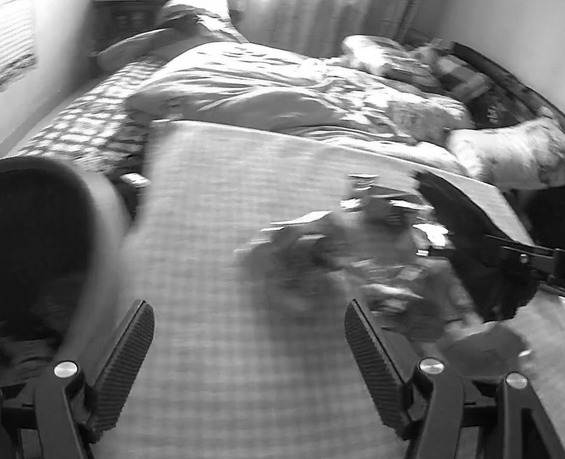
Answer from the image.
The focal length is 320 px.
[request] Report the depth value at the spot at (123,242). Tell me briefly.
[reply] 17.5 centimeters or so.
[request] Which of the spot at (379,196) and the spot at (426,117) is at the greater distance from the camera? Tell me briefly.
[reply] The spot at (426,117), I'd say.
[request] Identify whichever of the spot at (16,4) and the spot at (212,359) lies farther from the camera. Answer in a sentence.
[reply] The spot at (16,4) is the more distant one.
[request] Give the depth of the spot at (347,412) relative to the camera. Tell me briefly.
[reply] Somewhere near 18.5 centimeters.
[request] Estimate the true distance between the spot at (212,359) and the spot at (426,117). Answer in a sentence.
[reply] I'd say 135.9 centimeters.
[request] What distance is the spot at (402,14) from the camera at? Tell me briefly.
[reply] 218.9 centimeters, roughly.
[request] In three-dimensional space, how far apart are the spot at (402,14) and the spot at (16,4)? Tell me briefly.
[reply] 289.1 centimeters or so.
